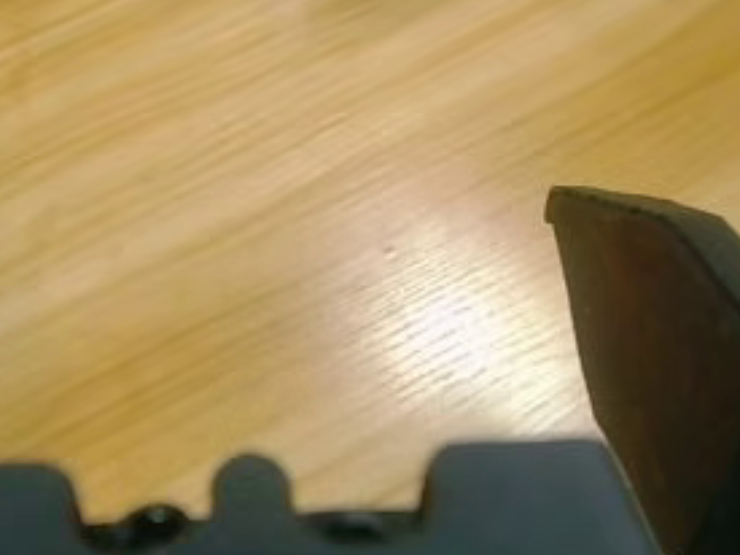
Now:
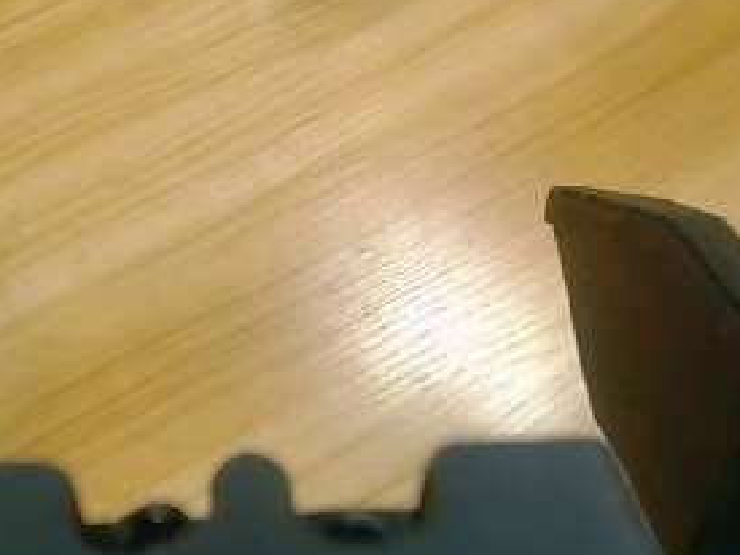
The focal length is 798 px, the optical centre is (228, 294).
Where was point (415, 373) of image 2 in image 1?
[438, 371]
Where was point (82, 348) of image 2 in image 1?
[113, 340]
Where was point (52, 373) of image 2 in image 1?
[84, 363]
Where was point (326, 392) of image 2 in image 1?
[350, 387]
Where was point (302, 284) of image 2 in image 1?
[328, 282]
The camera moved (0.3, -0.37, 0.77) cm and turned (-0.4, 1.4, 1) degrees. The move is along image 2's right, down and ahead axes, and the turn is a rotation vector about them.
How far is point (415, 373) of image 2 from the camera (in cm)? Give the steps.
In image 1: (438, 371)
Lens distortion: small
With the camera's turn undone = (438, 371) rotated by (0.4, -1.4, -1) degrees = (418, 361)
Disparity in y = 361 - 373 = -12 px
Pixels from centre = 361 - 294 = 67 px
Depth = (focal length * move down - pixels from centre * move ahead) / disparity = (798 * (-0.37) - 67 * 0.77) / (-12) = (-295.26 - 51.59) / (-12) = -346.85 / (-12) = 28.9 cm
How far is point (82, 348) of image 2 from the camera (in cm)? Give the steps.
In image 1: (113, 340)
Lens distortion: small
With the camera's turn undone = (113, 340) rotated by (0.4, -1.4, -1) degrees = (94, 337)
Disparity in x = 94 - 82 = 12 px
Pixels from centre = 94 - 228 = -134 px
Depth = (focal length * move right - pixels from centre * move ahead) / disparity = (798 * 0.3 - (-134) * 0.77) / 12 = (239.4 - (-103.18)) / 12 = 342.58 / 12 = 28.5 cm
